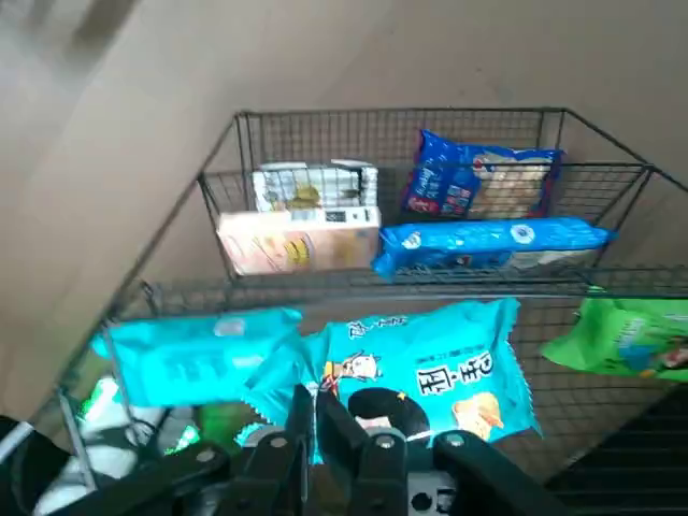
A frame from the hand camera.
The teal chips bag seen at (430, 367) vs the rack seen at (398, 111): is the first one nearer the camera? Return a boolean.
true
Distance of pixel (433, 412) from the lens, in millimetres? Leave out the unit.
146
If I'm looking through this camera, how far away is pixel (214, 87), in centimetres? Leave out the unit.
54.0
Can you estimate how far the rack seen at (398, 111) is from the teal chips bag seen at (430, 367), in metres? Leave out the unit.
0.459
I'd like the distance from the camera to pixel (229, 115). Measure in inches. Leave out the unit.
21.8
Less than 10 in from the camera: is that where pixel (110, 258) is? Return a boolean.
false
